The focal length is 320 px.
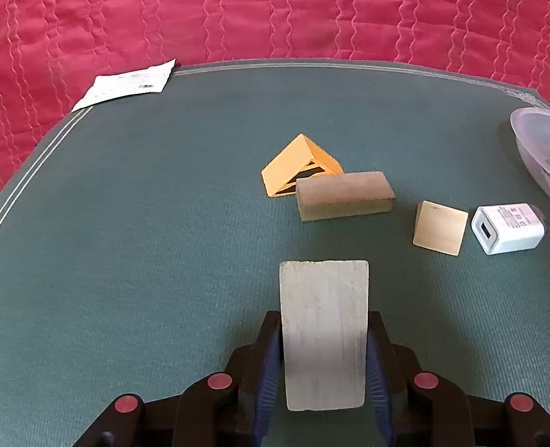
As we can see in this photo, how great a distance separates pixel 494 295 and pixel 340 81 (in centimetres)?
31.2

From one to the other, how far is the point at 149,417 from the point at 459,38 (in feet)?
1.955

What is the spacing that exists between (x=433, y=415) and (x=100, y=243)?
0.684 ft

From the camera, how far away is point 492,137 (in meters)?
0.273

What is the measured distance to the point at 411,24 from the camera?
401mm

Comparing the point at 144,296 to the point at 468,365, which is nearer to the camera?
the point at 468,365

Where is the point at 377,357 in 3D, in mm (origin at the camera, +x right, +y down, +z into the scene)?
(28, 38, 82)

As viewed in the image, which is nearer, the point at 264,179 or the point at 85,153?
the point at 264,179

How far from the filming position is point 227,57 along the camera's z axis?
0.445 meters

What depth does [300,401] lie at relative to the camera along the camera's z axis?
0.333 feet

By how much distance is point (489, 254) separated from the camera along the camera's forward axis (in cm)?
16.3

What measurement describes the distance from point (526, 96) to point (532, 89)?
0.227 feet

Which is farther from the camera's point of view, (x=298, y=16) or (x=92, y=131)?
(x=298, y=16)

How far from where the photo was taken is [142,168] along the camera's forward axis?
0.251 m

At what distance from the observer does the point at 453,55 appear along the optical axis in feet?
1.391

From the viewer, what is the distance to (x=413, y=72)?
408 mm

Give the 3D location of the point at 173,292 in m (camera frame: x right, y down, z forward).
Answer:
(-0.056, 0.036, 0.164)
